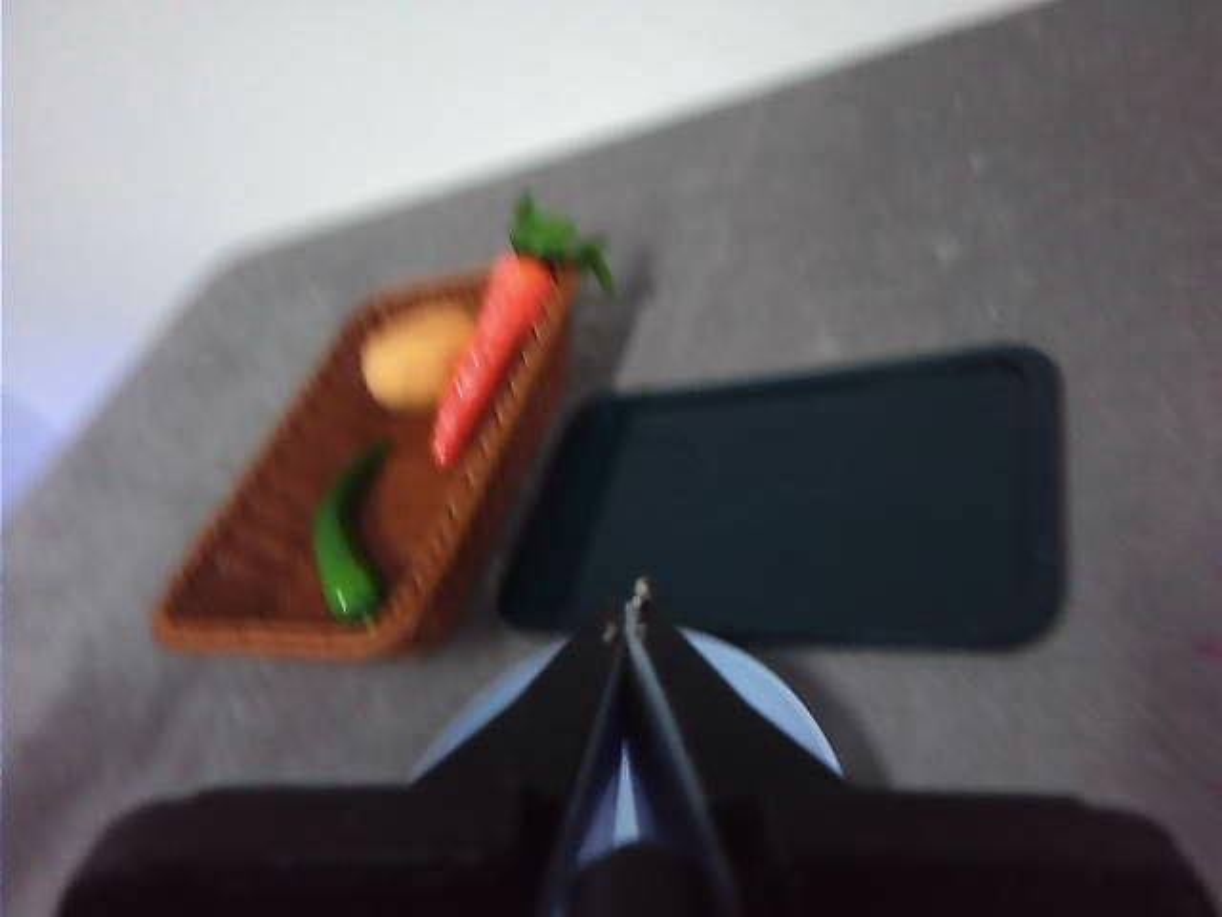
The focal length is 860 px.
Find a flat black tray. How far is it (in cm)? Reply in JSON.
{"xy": [812, 497], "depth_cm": 40.6}
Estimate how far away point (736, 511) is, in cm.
42.0
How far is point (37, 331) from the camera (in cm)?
105.0
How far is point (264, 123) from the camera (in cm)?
82.7
